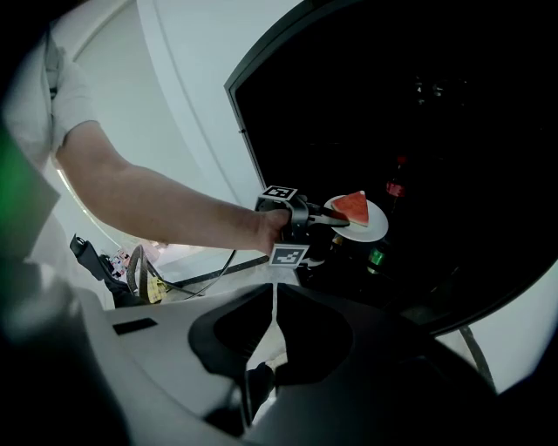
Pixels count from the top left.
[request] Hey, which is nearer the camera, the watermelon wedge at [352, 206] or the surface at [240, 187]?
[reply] the watermelon wedge at [352, 206]
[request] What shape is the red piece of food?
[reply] It is roughly a triangular wedge.
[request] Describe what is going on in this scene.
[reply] A person's arm reaches in from the left, holding a dark hand-held device with black and white square markers on it. The device is next to a white plate with a piece of red fruit, in front of a large dark area where a few bottles can be partly seen. The jaws of another gripper are at the bottom of the view.
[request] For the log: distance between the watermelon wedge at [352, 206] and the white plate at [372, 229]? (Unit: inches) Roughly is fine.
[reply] 3in
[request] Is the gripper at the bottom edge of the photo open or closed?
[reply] Nearly closed
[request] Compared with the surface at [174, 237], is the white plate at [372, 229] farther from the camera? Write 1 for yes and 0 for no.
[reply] 1
